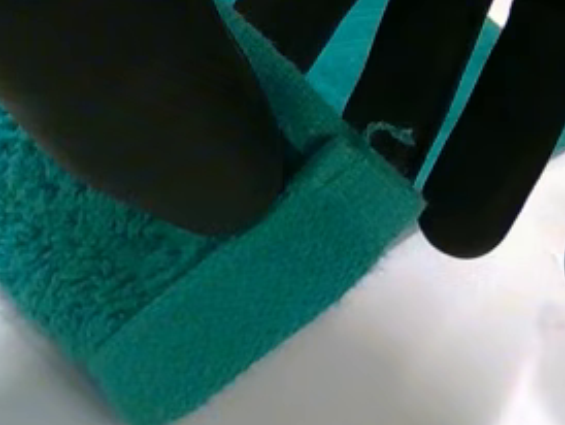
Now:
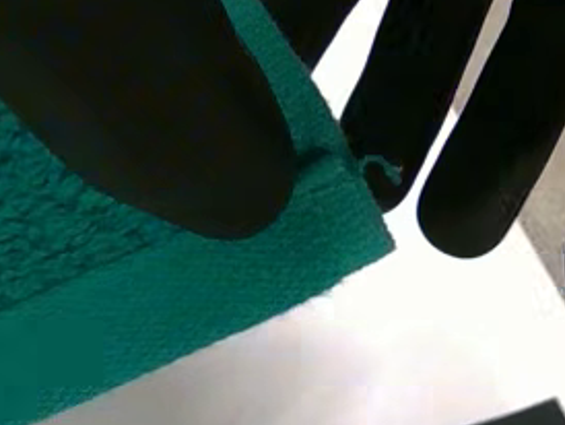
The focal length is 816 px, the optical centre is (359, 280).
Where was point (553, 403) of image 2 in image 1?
out of view
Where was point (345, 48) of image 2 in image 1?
out of view
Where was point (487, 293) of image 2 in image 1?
out of view
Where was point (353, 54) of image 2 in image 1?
out of view
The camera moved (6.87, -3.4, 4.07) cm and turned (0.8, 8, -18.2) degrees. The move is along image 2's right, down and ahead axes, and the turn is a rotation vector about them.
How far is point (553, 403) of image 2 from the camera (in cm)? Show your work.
Match in image 1: out of view, so can't triangulate
Estimated depth ≈ 35.1 cm
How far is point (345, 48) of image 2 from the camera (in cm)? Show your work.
Match in image 1: out of view, so can't triangulate
Estimated depth ≈ 48.4 cm
